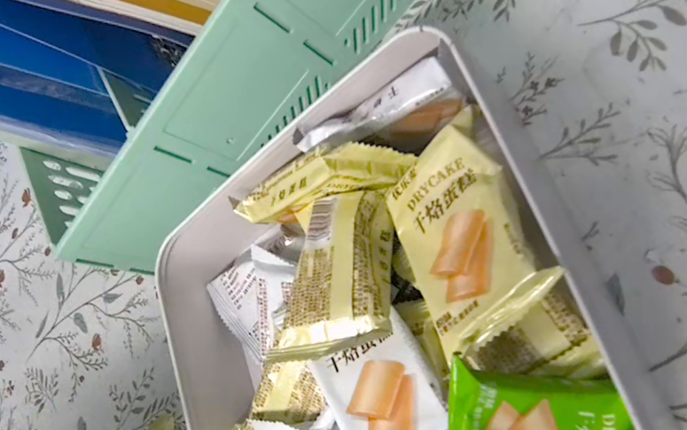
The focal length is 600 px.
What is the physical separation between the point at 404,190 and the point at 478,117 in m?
0.04

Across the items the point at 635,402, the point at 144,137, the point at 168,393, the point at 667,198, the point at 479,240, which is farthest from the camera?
the point at 168,393

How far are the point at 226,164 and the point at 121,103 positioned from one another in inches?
2.43

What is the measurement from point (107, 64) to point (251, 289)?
13.4 centimetres

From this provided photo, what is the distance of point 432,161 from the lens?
240mm

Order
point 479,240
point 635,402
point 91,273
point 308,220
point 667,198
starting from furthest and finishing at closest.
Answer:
point 91,273 > point 308,220 > point 667,198 > point 479,240 > point 635,402

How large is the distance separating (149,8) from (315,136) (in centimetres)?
10.7

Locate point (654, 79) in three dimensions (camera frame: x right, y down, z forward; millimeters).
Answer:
(121, -48, 252)

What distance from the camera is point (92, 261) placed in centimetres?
33.4

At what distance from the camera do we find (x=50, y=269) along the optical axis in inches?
19.27

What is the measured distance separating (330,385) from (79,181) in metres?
0.23

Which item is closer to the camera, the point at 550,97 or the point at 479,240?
the point at 479,240

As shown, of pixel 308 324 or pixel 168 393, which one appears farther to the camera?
pixel 168 393

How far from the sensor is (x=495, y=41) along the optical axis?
0.970ft

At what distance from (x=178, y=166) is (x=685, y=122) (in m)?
0.23

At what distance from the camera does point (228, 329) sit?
1.108ft

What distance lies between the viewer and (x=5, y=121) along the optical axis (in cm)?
28.9

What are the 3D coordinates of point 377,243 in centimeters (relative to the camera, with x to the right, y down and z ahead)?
(1.3, 1.2, 25.4)

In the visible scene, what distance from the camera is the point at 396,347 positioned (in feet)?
0.80

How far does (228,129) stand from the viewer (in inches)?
12.52

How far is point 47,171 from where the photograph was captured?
1.190ft

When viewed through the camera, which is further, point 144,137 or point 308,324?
point 144,137

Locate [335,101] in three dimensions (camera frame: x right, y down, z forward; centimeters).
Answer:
(-0.5, -4.4, 26.9)
